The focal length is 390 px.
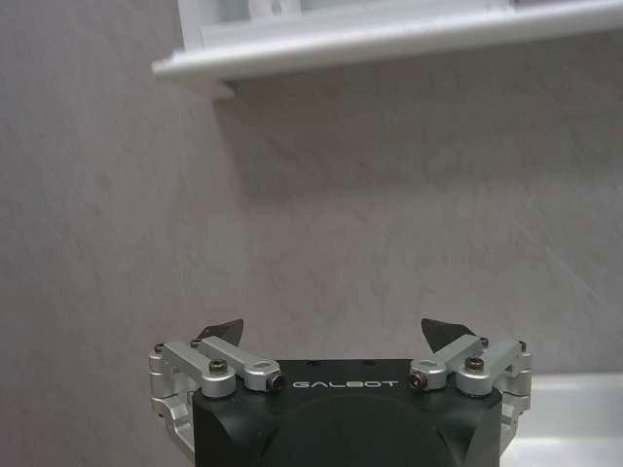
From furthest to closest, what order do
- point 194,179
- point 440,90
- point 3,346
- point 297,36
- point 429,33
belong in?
point 3,346 > point 194,179 > point 440,90 > point 297,36 > point 429,33

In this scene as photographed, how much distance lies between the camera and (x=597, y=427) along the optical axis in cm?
43.5

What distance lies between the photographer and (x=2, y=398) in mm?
563

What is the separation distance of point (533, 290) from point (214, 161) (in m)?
0.405

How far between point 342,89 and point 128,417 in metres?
0.536

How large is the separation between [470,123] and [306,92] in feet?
0.600

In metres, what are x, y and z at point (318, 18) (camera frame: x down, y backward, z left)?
(-0.183, -0.315, -0.004)

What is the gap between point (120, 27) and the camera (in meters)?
0.437

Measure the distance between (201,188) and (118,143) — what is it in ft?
0.387

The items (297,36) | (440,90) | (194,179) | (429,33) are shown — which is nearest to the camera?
(429,33)

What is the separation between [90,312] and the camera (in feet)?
1.700

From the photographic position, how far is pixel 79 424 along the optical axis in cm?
56.1

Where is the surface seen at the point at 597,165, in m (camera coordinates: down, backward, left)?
(-0.079, -0.406, -0.304)

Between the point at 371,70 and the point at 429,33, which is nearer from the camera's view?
the point at 429,33

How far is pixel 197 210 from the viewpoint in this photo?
47.0 cm

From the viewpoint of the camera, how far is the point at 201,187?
0.463 meters

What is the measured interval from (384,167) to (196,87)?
217 mm

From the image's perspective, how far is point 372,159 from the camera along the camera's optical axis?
1.416ft

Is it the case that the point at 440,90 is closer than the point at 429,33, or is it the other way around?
the point at 429,33

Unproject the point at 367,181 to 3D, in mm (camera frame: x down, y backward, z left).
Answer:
(-66, -438, -62)

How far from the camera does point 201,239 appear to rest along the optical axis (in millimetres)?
477

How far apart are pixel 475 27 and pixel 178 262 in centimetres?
40.5

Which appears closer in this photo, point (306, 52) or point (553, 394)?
point (306, 52)
